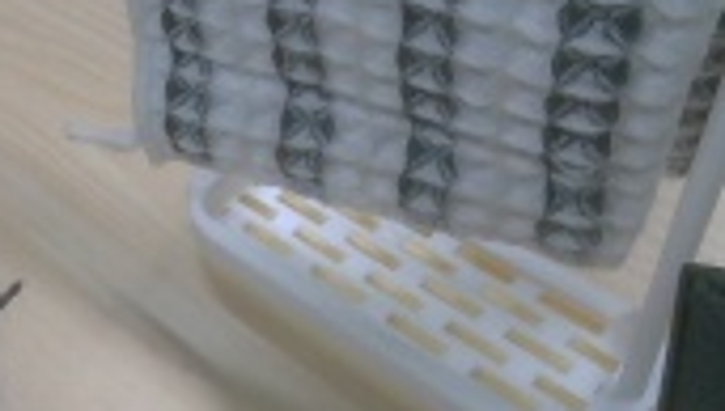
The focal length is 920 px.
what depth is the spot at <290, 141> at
24 centimeters

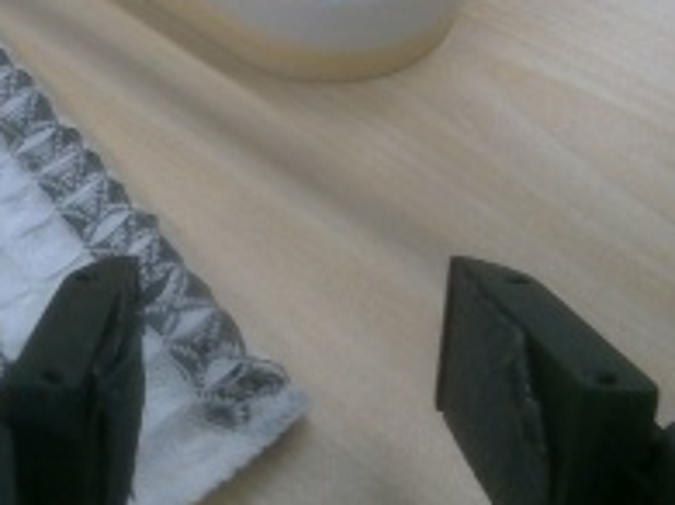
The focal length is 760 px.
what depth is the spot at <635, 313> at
15 centimeters

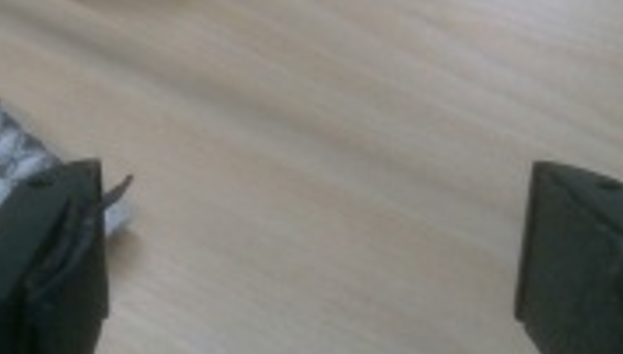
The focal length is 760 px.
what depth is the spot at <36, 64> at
20 centimeters

